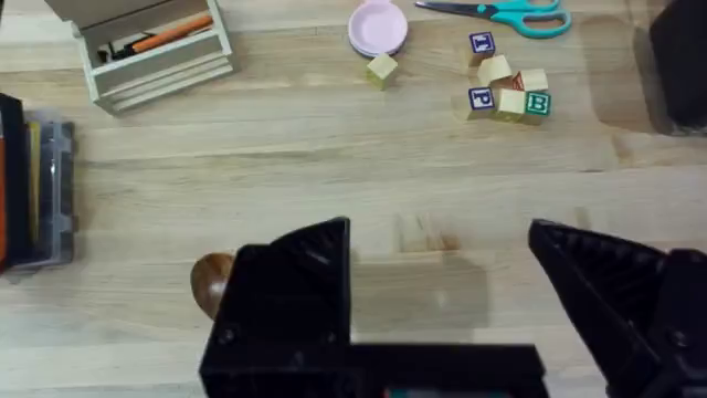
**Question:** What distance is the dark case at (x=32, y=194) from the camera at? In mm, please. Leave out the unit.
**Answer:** 487

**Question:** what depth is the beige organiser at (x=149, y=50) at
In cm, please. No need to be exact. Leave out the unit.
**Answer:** 53

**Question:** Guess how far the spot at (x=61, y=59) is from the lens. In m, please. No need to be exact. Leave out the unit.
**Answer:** 0.58

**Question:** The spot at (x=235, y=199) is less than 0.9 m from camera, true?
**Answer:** Yes

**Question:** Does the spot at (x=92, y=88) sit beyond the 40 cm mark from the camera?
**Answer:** Yes

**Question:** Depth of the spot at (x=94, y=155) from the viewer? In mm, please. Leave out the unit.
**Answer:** 538

